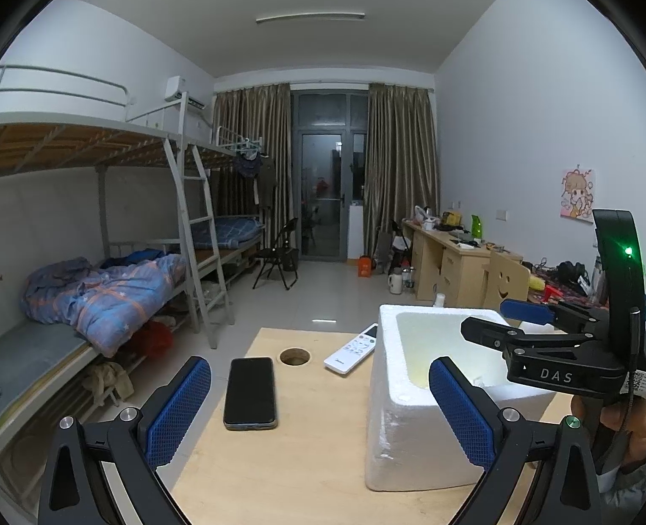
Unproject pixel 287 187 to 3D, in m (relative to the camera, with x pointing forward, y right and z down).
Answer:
(3.565, -0.491, -1.068)

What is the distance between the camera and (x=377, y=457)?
18.8 cm

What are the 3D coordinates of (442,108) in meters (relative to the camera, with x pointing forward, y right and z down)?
(2.942, 1.667, -2.199)

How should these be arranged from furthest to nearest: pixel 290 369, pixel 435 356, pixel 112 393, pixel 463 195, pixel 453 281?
pixel 463 195
pixel 453 281
pixel 112 393
pixel 290 369
pixel 435 356

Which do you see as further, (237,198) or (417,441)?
(237,198)

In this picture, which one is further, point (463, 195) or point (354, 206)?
point (354, 206)

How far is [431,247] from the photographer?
7.815 ft

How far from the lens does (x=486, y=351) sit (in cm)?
28.5

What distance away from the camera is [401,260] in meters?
3.078

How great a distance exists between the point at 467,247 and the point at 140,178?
3053 millimetres

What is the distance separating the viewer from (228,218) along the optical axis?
11.226 ft

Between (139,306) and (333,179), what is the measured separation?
3.218m

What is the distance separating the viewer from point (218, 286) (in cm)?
212.5

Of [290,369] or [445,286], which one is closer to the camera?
[290,369]

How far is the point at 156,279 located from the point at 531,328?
1.485m

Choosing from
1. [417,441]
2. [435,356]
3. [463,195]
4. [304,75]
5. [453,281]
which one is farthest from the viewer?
[304,75]

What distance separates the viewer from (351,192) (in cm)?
372.4

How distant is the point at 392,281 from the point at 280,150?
2.355 m

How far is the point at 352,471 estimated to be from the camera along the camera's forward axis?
236 mm

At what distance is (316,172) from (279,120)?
3.168 feet

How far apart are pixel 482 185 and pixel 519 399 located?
2619mm

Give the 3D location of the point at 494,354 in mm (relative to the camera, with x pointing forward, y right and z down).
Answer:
(265, 219, 112)

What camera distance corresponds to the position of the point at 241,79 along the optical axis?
3223 mm
